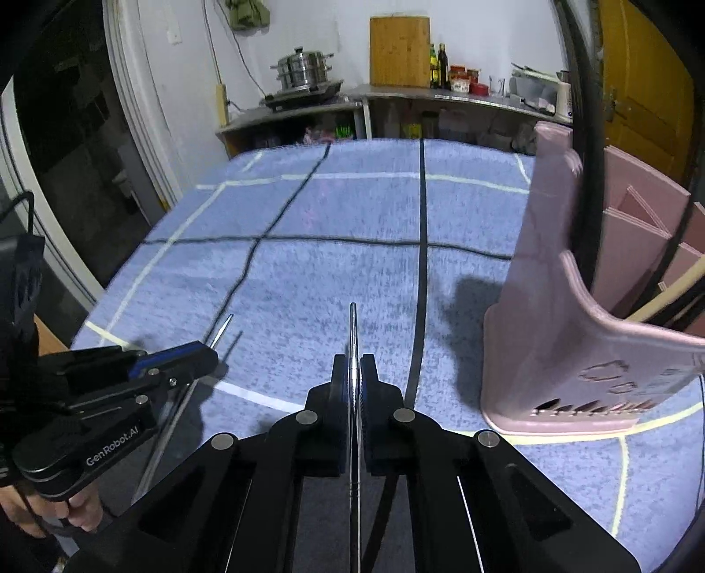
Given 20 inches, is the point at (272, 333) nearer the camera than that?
Yep
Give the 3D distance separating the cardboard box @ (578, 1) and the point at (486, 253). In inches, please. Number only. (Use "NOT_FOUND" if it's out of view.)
NOT_FOUND
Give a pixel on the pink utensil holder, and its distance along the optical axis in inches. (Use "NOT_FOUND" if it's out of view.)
(551, 334), 3.1 inches
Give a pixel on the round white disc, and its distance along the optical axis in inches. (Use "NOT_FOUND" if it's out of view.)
NOT_FOUND
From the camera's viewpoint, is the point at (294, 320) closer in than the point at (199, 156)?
Yep
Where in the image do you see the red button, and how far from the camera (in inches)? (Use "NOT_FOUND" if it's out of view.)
NOT_FOUND
